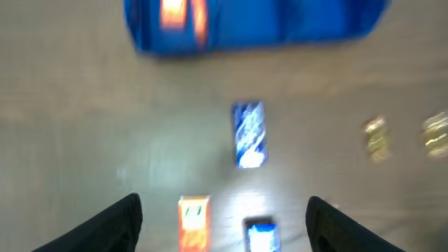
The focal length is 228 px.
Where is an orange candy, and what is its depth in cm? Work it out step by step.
Pixel: (194, 223)
Opposite edges: (179, 223), (210, 223)
Span in the image = 210 − 179 = 31 px
Actual span ≈ 3.9 cm
Distance from the camera = focal length × actual span / span in the image = 228 × 3.9 / 31 = 28.7 cm
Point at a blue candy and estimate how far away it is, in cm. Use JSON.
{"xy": [249, 134], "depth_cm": 27.4}
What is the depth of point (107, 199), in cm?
28.4
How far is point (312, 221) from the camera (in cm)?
8.7
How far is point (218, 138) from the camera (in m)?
0.295
